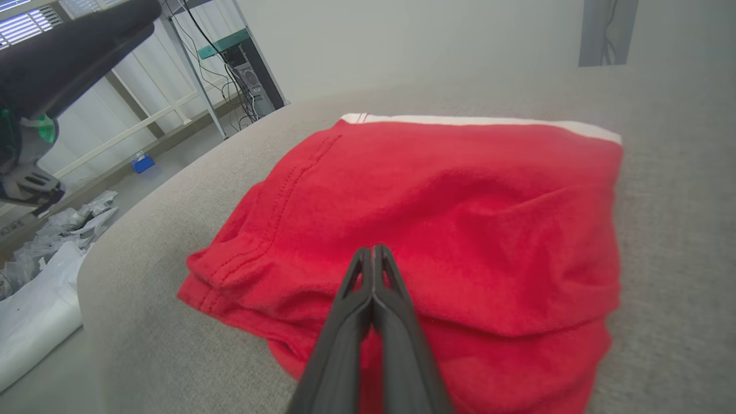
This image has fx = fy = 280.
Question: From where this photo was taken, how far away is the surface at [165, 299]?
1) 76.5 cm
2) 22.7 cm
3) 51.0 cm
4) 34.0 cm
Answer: 2)

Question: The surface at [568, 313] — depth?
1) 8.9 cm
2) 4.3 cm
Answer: 1)

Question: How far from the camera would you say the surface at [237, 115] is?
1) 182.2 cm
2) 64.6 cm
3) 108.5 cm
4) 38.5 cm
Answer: 1)

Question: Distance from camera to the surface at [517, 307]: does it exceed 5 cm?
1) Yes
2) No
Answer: 1)

